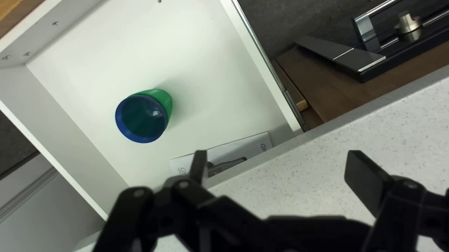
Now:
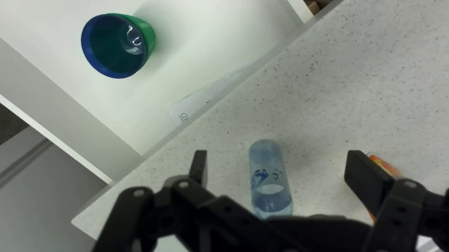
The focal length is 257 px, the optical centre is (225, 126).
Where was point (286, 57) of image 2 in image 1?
[275, 164]
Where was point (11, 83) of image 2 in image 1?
[41, 123]
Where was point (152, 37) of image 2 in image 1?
[171, 107]
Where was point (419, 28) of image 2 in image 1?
hidden
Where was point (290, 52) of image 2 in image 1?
[279, 162]
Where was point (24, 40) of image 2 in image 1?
[59, 85]
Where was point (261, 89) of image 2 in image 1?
[253, 181]
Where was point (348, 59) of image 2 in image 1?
[319, 174]
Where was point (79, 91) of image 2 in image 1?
[95, 133]
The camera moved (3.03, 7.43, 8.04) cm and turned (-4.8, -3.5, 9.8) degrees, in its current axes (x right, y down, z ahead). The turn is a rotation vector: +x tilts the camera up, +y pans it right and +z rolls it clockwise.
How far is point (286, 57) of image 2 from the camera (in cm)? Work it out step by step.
Match in image 1: (275, 164)
Lens distortion: small
Without the rotation = (275, 164) rotated by (4.8, 3.5, -9.8) degrees = (295, 132)
Disparity in y = 132 - 57 = 75 px
Pixels from centre = 132 - 126 = 6 px
Depth = (focal length × move down - pixels from centre × move ahead) / disparity = (257 × 7.43 - 6 × 8.04) / 75 = (1909.51 - 48.24) / 75 = 1861.27 / 75 = 24.8 cm
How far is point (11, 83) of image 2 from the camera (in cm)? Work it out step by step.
Match in image 1: (41, 123)
Lens distortion: small
Without the rotation = (41, 123) rotated by (4.8, 3.5, -9.8) degrees = (64, 131)
Disparity in x = 64 - 11 = 53 px
Pixels from centre = 64 - 225 = -161 px
Depth = (focal length × move right - pixels from centre × move ahead) / disparity = (257 × 3.03 - (-161) × 8.04) / 53 = (778.71 - (-1294.44)) / 53 = 2073.15 / 53 = 39.1 cm
